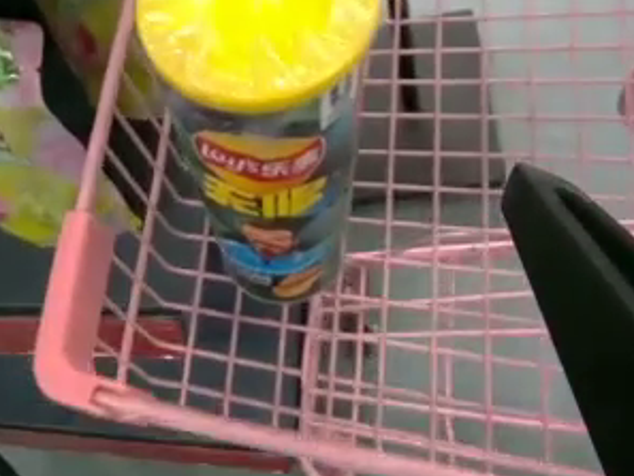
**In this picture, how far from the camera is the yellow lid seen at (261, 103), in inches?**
About 7.3 inches.

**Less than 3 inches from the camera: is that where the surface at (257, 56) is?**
No.

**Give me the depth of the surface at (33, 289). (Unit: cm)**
About 50.6 centimetres.

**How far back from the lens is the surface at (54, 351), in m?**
About 0.252 metres.

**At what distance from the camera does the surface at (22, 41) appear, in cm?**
About 35.2 centimetres.

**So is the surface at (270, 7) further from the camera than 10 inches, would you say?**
No.

